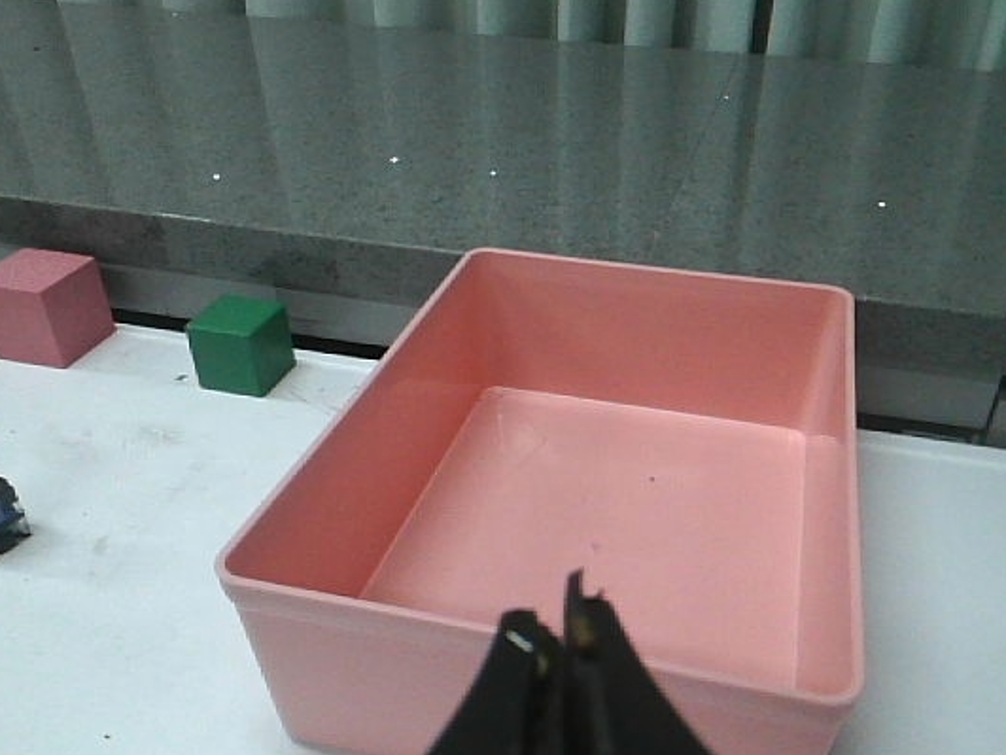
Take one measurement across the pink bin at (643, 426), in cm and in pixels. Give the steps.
Actual size: about 23.7 cm
Opposite edges: (289, 473), (857, 561)
Size in pixels = sqrt((857 - 289)^2 + (561 - 473)^2) = 575 px
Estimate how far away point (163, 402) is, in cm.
63.2
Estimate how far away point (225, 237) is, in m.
0.651
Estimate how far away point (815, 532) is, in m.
0.471
